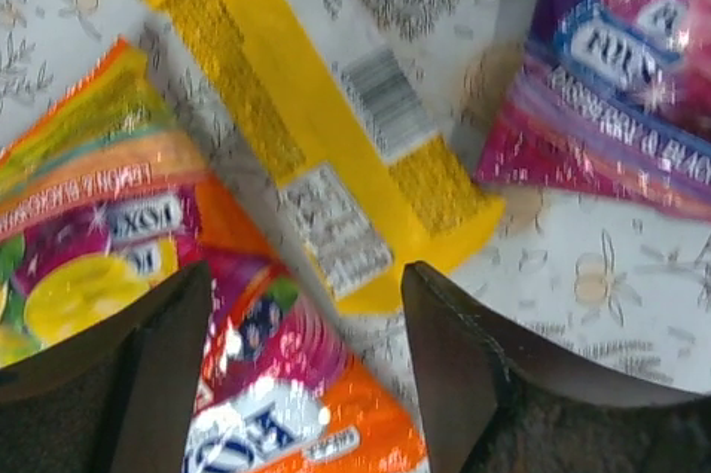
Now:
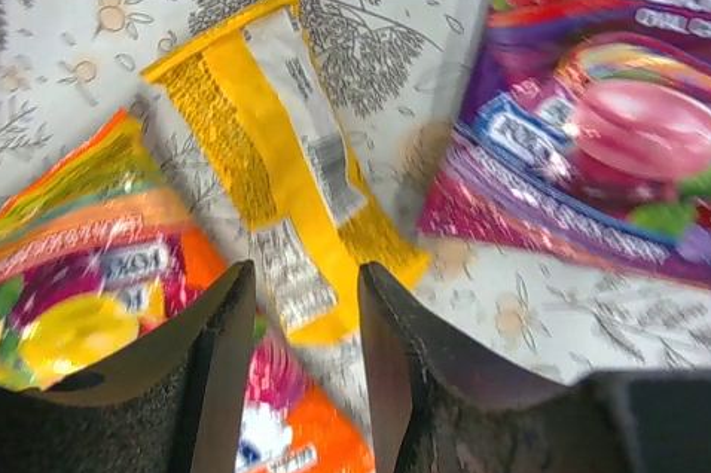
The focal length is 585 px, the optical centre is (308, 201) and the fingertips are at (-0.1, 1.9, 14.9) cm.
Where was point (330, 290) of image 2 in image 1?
[385, 247]
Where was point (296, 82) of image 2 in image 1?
out of view
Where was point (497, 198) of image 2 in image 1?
[580, 135]
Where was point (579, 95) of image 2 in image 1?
out of view
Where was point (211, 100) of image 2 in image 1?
[217, 24]
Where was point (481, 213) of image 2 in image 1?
[558, 154]
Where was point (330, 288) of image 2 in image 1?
[384, 244]
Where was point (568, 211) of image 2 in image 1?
[675, 149]
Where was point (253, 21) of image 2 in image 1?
out of view
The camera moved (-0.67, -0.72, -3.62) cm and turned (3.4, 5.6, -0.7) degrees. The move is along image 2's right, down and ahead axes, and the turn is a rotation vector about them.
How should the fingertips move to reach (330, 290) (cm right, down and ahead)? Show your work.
Same point in image 1: (385, 247)
Lens distortion: small
With the camera's turn undone = (385, 247) rotated by (-3.4, -5.6, 0.7) degrees = (327, 282)
Parallax in y = 282 - 290 = -8 px, too small to triangulate
Estimated depth ≈ 21.9 cm
Right of the camera = (x - centre x) * depth / focal length = (330 - 308) * 21.9 / 585 = 0.8 cm
Down from the camera = (y - centre y) * depth / focal length = (290 - 201) * 21.9 / 585 = 3.3 cm
Offset = (right, down, depth) - fingertips = (0.8, 3.3, 21.9) - (-0.1, 1.9, 14.9) = (0.9, 1.4, 7.0) cm
Is that point where the fingertips would close? no
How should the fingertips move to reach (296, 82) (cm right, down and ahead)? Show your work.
Same point in image 1: out of view, so can't triangulate
Estimated depth ≈ 21.1 cm
Right of the camera = (x - centre x) * depth / focal length = (296 - 308) * 21.1 / 585 = -0.4 cm
Down from the camera = (y - centre y) * depth / focal length = (82 - 201) * 21.1 / 585 = -4.3 cm
Offset = (right, down, depth) - fingertips = (-0.4, -4.3, 21.1) - (-0.1, 1.9, 14.9) = (-0.3, -6.2, 6.2) cm
Is that point where the fingertips would close? no
